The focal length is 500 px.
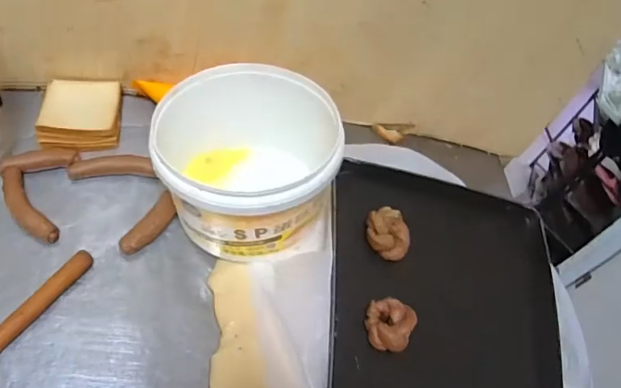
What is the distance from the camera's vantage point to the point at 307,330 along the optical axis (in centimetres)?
57.3

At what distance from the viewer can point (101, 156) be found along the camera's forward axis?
706mm

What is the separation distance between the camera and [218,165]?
720 millimetres

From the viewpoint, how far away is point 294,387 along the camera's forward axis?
54.8 centimetres

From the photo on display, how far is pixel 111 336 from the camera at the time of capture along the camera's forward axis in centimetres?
56.5

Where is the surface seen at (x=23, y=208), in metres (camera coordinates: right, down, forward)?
(-0.397, 0.014, 0.608)

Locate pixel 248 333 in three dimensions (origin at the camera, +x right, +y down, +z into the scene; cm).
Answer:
(-7.4, 17.2, 59.5)

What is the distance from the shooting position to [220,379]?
578mm

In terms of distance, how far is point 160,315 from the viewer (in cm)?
60.2

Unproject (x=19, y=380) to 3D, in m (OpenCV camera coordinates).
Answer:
(-0.349, 0.229, 0.498)

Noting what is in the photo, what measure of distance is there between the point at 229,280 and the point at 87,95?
1.247ft

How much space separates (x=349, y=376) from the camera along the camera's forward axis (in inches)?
22.70

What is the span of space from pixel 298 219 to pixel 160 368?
0.830 ft

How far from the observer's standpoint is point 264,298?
0.61 metres
